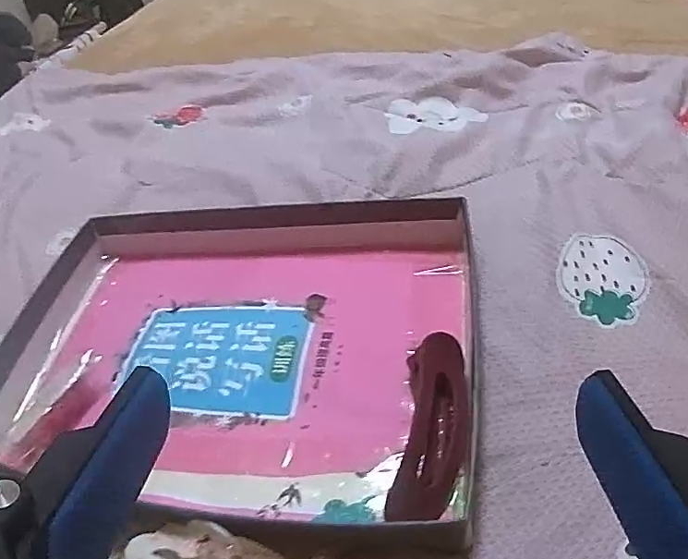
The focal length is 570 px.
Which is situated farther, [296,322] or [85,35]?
[85,35]

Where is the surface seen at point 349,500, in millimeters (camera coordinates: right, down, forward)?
(2, 110, 267)

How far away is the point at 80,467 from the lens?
0.083 meters

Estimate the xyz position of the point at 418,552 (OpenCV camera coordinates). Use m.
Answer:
(0.032, 0.125, 0.237)

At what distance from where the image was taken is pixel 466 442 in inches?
10.38

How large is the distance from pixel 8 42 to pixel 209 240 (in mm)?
1696

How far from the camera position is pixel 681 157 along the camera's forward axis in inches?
15.36

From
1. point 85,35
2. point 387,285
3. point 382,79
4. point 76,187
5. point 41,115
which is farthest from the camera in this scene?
point 85,35

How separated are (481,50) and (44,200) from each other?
552mm

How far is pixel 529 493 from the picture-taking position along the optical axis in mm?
247

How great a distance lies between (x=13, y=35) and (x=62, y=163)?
4.695ft

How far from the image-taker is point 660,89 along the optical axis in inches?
18.95

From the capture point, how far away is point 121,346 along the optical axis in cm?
37.1

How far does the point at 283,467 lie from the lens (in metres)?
0.287

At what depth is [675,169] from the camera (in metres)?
0.383

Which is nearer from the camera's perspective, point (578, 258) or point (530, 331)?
point (530, 331)

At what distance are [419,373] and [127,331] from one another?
0.214 m

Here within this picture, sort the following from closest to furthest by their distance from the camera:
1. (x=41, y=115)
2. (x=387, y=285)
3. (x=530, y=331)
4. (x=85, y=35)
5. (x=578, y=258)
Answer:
(x=530, y=331)
(x=578, y=258)
(x=387, y=285)
(x=41, y=115)
(x=85, y=35)

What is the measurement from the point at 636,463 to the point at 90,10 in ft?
7.854

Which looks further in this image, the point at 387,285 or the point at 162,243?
the point at 162,243

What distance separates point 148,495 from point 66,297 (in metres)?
0.191

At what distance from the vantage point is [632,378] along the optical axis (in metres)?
0.273

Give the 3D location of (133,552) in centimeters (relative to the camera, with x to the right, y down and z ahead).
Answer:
(-10.0, 13.1, 23.4)
